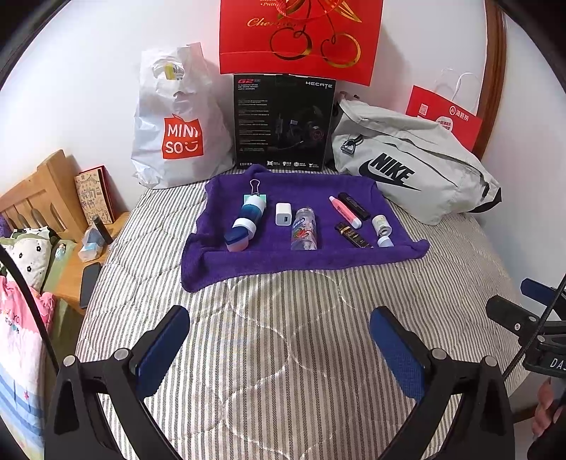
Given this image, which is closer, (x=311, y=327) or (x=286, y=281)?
(x=311, y=327)

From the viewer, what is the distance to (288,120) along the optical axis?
0.413m

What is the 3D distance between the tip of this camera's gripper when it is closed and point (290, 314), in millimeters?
149

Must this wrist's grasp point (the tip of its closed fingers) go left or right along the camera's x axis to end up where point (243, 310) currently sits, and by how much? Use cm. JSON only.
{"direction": "left", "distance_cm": 4.8}

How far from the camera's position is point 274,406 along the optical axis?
0.620 feet

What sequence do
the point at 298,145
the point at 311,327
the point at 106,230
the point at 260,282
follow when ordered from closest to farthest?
the point at 311,327 → the point at 260,282 → the point at 298,145 → the point at 106,230

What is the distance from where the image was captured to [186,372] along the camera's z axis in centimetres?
20.7

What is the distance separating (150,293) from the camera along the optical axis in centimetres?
27.5

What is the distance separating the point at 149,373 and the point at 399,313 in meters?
0.307

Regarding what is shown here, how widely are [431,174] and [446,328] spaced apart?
0.958 ft

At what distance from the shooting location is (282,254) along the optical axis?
289 millimetres

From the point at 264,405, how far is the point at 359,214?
35.1 centimetres

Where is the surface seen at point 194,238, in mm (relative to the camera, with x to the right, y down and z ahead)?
(-118, -10, 283)

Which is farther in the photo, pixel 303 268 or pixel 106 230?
pixel 106 230

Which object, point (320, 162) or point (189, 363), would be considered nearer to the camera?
point (189, 363)

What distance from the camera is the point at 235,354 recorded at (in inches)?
9.00

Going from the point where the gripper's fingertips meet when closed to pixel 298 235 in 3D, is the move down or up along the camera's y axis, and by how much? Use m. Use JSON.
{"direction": "up", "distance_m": 0.050}

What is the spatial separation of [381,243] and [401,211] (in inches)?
6.49

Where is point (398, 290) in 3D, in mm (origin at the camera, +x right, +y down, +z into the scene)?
(183, 69, 296)

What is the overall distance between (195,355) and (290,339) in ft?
0.388

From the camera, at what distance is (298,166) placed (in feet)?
1.652

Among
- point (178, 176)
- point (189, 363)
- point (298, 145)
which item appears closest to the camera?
point (189, 363)

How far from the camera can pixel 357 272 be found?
317 millimetres

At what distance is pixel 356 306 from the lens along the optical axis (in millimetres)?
277

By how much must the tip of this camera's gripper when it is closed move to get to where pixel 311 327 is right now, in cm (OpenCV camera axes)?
(3.9, 6.7, 12.7)

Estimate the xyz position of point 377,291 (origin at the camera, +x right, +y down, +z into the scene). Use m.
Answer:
(0.145, 0.068, 0.295)

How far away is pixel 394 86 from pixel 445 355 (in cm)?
63.1
